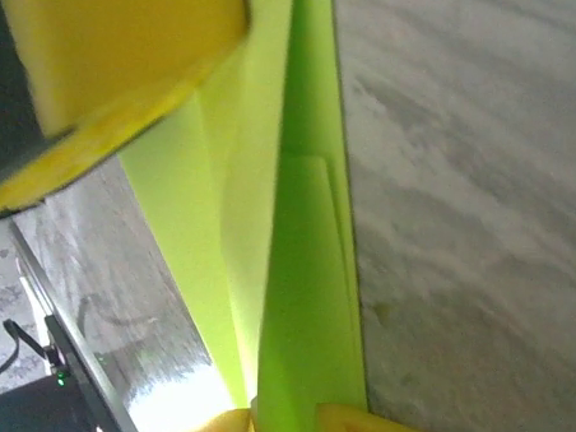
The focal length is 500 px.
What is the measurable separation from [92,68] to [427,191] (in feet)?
0.164

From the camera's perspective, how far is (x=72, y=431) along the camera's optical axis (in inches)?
14.54

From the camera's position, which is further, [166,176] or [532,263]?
[166,176]

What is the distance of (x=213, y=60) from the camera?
0.088m

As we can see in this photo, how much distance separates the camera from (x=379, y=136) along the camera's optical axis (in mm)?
71

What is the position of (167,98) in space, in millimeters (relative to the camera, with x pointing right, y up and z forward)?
(-23, 23, 97)

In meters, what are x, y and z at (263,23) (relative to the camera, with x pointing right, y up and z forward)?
(-0.004, 0.031, 0.083)

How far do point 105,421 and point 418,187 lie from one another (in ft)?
1.109

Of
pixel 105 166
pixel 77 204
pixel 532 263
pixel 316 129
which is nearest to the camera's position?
pixel 532 263

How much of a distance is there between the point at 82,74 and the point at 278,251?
0.149ft

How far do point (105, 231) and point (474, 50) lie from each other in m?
0.191

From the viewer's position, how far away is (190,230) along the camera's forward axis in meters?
0.131

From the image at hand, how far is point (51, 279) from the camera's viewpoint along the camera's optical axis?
41.1 cm

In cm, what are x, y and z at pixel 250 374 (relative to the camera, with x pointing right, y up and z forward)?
(-0.8, -3.5, 11.0)

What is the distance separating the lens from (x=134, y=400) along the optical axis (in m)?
0.258

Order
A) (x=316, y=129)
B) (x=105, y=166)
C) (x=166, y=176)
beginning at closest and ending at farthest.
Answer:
(x=316, y=129), (x=166, y=176), (x=105, y=166)

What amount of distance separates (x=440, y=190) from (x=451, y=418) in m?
0.034

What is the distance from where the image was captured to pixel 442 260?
0.067m

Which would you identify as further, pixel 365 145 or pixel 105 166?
pixel 105 166

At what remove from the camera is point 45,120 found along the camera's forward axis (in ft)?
0.230

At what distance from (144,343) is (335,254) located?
151mm

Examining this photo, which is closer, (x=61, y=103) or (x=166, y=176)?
(x=61, y=103)

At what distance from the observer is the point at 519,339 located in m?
0.060
